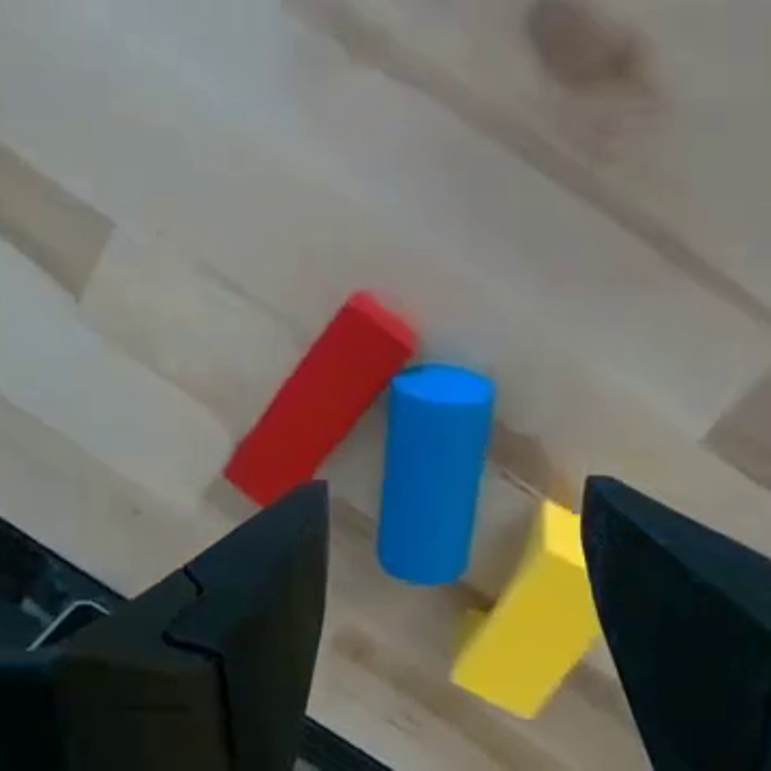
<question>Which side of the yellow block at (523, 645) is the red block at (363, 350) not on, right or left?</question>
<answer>right</answer>
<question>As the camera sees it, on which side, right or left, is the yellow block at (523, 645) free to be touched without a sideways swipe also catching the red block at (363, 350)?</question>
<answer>right</answer>
